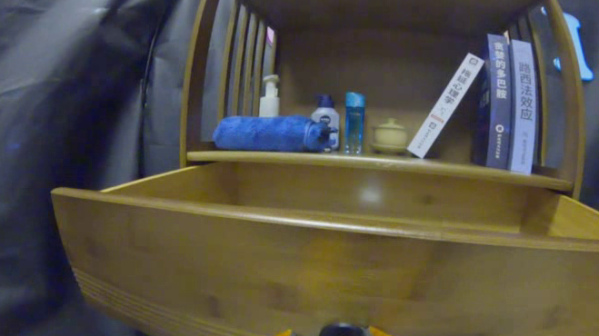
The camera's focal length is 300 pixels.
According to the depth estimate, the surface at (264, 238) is 13.8cm from the camera.
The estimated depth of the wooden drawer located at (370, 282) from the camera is 12.4cm.
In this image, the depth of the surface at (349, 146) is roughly 59.7cm.
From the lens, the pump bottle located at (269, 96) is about 61.5cm away.
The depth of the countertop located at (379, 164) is 33.1cm.
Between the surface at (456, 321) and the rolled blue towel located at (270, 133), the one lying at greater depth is the rolled blue towel located at (270, 133).
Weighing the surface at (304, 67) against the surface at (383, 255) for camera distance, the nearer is the surface at (383, 255).
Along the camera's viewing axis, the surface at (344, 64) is 65.6cm out.
